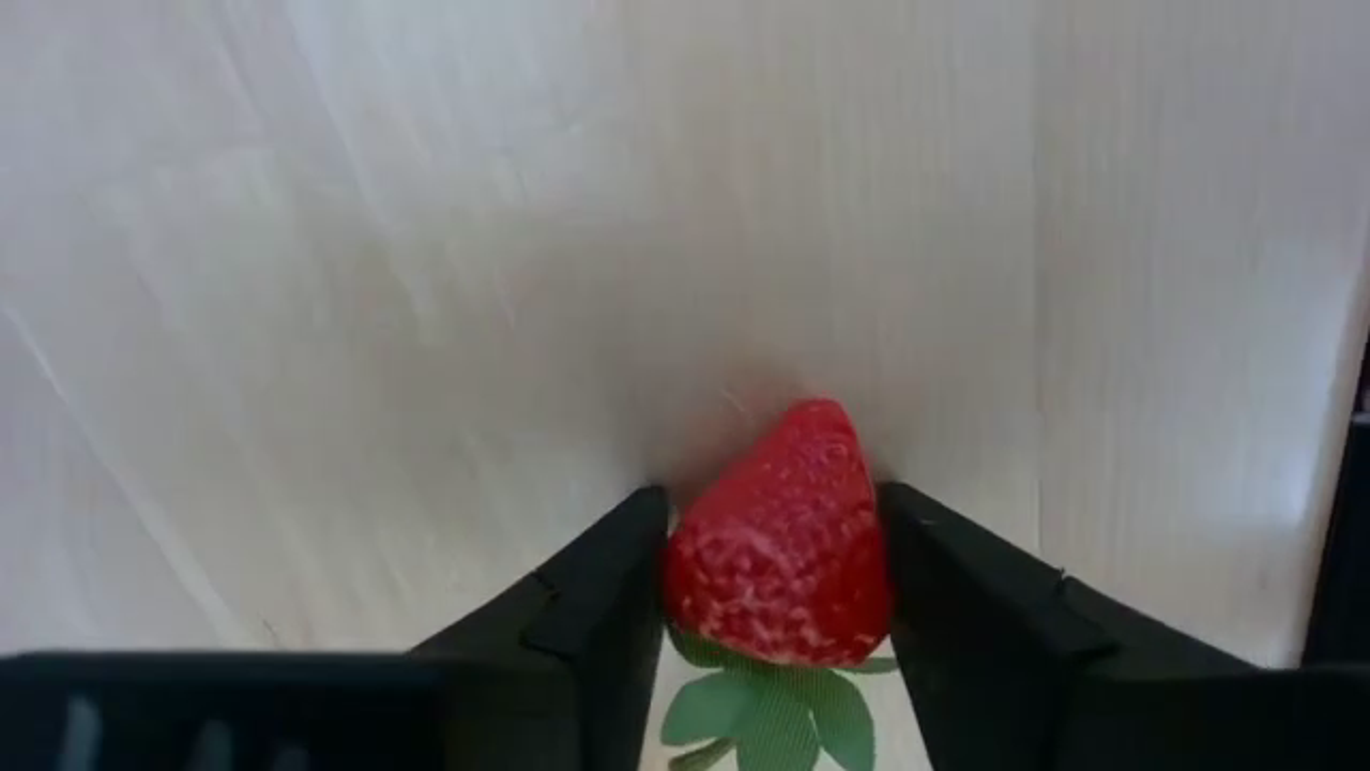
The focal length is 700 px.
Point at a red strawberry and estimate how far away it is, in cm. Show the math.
Position in the image: (778, 590)
Edge pixels: (778, 425), (778, 662)
Span in pixels = 662 - 425 = 237 px
Real span ≈ 3.2 cm
Depth = focal length * real span / span in pixels = 700 * 3.2 / 237 = 9.5 cm
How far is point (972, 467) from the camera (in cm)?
10.7
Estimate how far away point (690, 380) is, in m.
0.10
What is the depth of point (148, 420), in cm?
10.5
